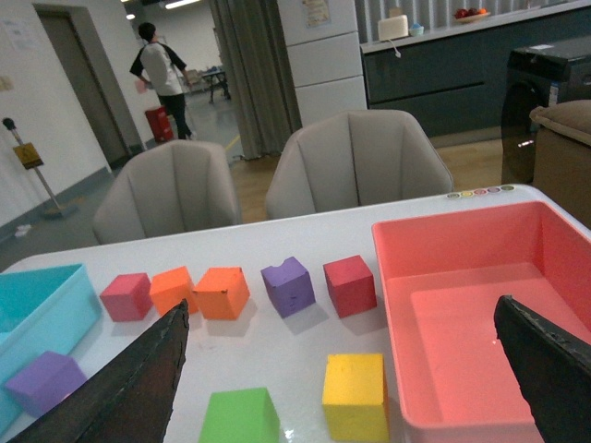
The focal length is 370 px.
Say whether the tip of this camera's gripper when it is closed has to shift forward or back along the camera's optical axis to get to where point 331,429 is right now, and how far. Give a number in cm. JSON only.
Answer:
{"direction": "forward", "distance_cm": 27.5}

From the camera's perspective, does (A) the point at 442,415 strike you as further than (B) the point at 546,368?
Yes

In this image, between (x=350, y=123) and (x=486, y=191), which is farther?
(x=350, y=123)

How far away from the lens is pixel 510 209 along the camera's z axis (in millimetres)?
521

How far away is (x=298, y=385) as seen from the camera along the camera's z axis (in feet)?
1.49

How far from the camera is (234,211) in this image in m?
1.02

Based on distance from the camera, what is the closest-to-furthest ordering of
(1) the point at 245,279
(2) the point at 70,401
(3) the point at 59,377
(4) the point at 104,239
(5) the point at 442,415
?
(2) the point at 70,401
(5) the point at 442,415
(3) the point at 59,377
(1) the point at 245,279
(4) the point at 104,239

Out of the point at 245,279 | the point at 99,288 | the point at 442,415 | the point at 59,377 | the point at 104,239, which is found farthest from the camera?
the point at 104,239

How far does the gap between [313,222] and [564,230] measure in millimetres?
474

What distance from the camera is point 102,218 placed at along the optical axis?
1091mm

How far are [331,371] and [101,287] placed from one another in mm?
581

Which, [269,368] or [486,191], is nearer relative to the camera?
[269,368]

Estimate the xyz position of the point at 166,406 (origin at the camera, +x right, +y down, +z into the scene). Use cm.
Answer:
(-3.1, 4.3, 8.7)

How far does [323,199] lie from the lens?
1.04 meters

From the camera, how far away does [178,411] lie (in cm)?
45.5

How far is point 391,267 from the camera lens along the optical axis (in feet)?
1.92

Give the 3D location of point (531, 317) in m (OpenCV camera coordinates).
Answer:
(0.056, 0.022, 0.087)

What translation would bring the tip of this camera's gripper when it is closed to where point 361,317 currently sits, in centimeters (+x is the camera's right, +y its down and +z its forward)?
(8.7, 11.0, 43.6)

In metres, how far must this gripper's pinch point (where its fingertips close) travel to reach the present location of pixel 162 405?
0.05

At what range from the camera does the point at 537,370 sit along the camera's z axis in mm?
83

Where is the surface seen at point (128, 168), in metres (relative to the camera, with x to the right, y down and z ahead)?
(-0.507, -0.175, 1.109)

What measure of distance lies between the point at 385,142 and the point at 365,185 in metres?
0.13

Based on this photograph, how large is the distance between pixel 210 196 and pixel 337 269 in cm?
60.6

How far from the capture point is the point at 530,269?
54.0 centimetres

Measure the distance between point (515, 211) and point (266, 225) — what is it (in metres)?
0.51

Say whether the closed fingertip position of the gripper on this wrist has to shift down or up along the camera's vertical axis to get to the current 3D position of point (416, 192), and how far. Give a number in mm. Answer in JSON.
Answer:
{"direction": "up", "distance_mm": 112}

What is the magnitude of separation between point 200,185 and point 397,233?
67.8cm
